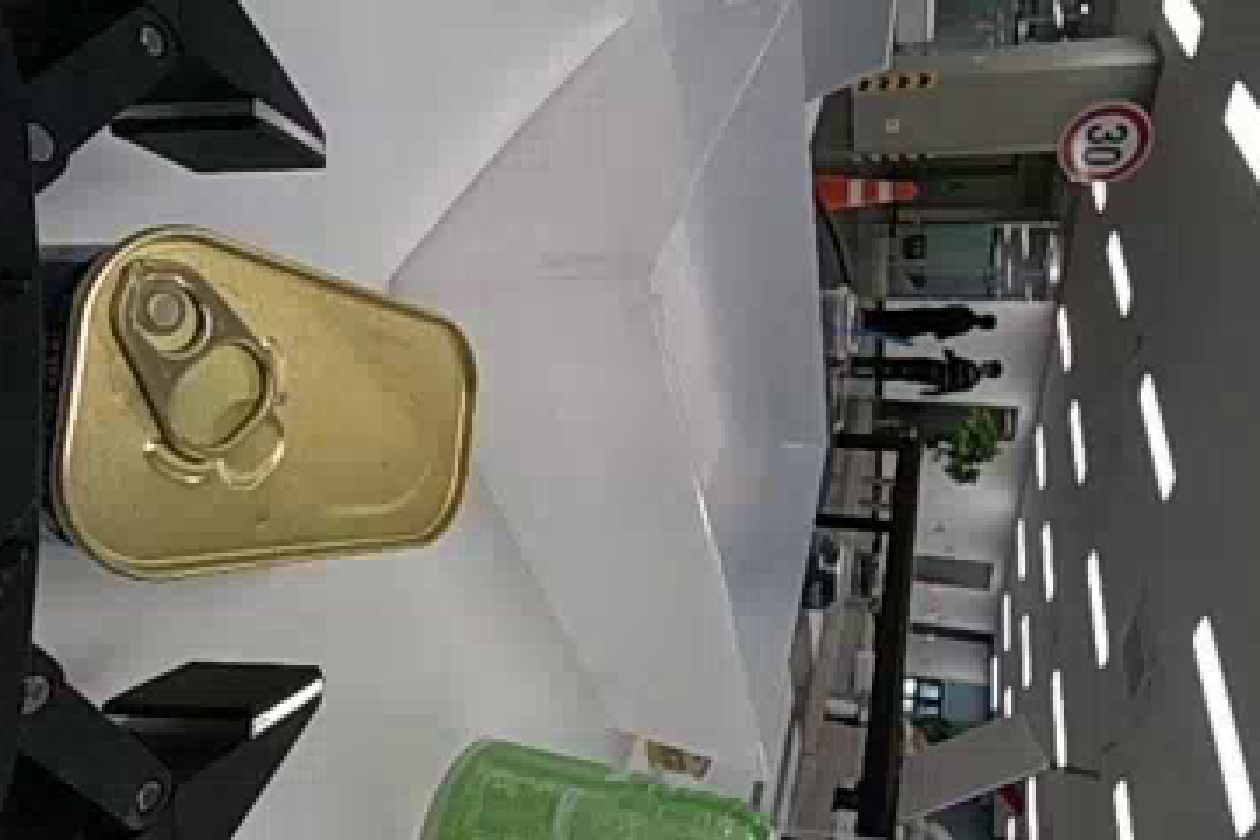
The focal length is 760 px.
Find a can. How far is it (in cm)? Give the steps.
Pixel: (264, 411)
Edges: (262, 253), (262, 565)
Size in pixels = 565 - 253 = 312 px
Actual size ≈ 5.8 cm
Distance = focal length * actual size / size in pixels = 760 * 5.8 / 312 = 14.1 cm
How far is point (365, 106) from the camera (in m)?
0.223
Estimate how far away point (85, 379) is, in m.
0.109
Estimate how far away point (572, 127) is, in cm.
29.1
